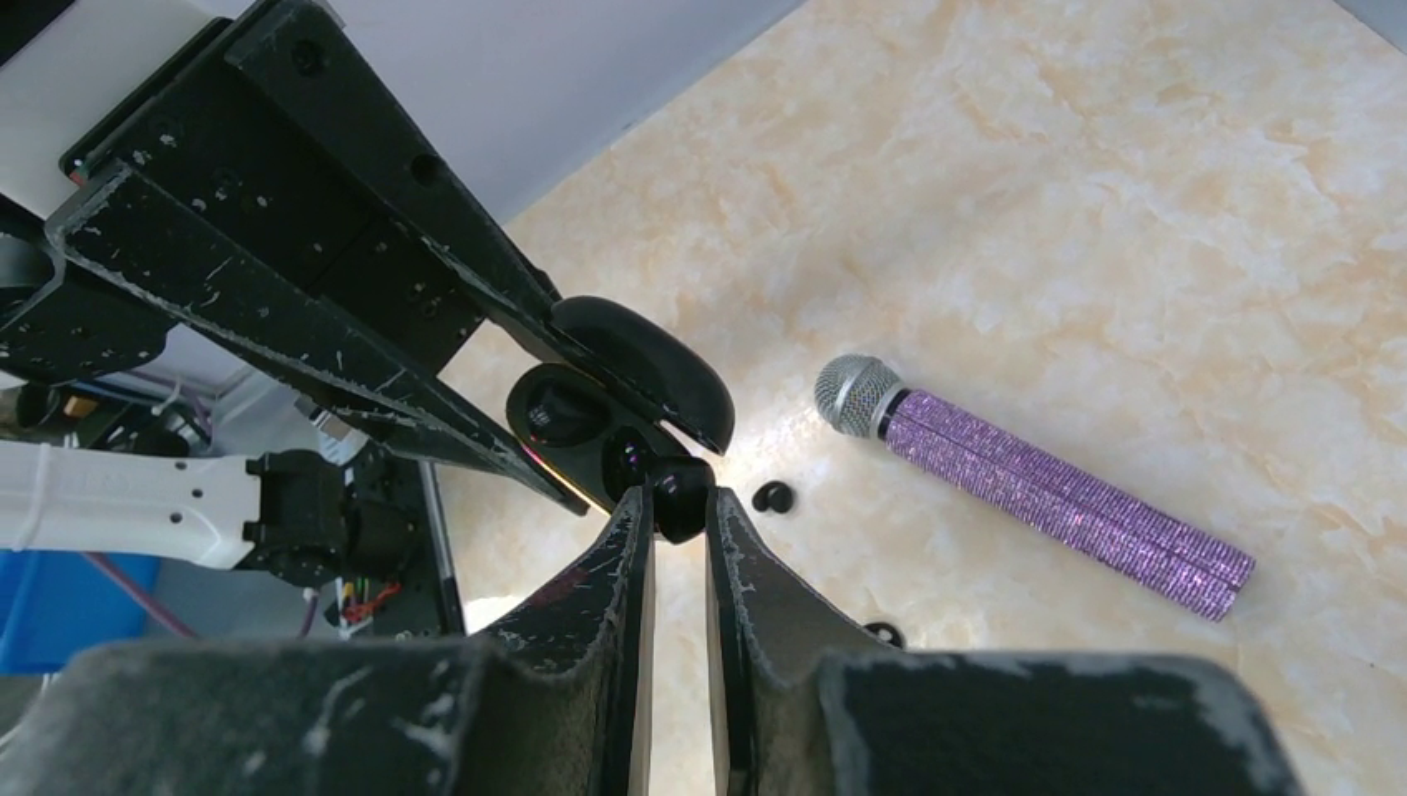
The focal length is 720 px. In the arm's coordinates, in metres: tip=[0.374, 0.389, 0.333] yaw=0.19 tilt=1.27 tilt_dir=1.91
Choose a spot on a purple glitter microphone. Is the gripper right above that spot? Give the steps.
Purple glitter microphone: at (1032, 485)
Going straight down, the gripper lands at: (685, 501)
Gap right in the image: about 0.069 m
Gap up in the image: about 0.061 m
Image right, in the arm's axes = (cos(yaw), sin(yaw)) = (cos(0.19), sin(0.19)) = (0.982, 0.189)
Image up, in the arm's axes = (-sin(yaw), cos(yaw)) = (-0.189, 0.982)
Move = gap right * image right + gap up * image up = 0.069 * (0.982, 0.189) + 0.061 * (-0.189, 0.982) = (0.056, 0.073) m
New position = tip + move = (0.374, 0.389) + (0.056, 0.073) = (0.430, 0.462) m
Distance to move = sqrt(0.056^2 + 0.073^2) = 0.092 m
Lined up (within 0.02 m)? 0.092 >= 0.02, so no
